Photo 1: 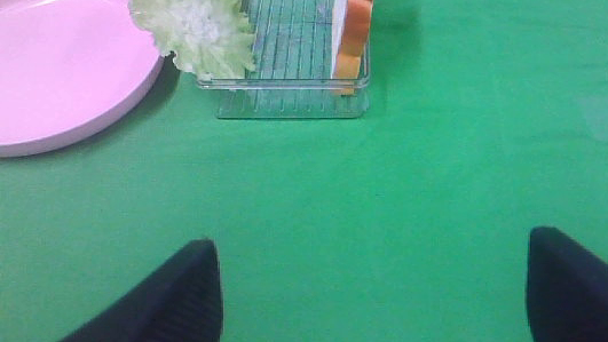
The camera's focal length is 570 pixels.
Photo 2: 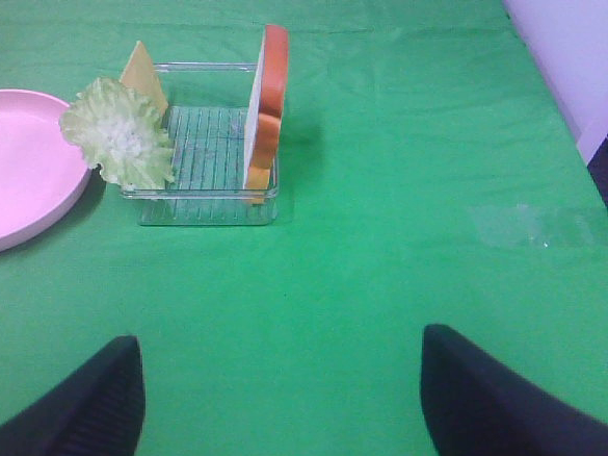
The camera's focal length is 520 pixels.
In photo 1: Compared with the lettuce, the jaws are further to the right in the image.
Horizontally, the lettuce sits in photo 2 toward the left.
